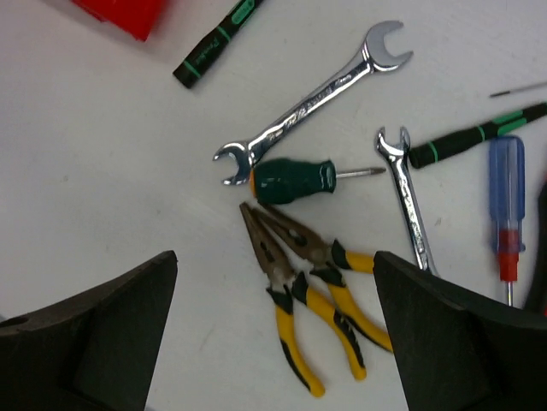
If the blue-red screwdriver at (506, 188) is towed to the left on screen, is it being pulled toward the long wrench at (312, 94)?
yes
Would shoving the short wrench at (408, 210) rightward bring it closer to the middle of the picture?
no
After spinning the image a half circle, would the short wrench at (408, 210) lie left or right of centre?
left
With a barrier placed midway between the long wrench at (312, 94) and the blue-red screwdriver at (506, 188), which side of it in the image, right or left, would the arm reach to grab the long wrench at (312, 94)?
left
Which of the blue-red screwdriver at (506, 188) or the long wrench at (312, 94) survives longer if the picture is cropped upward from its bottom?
the long wrench
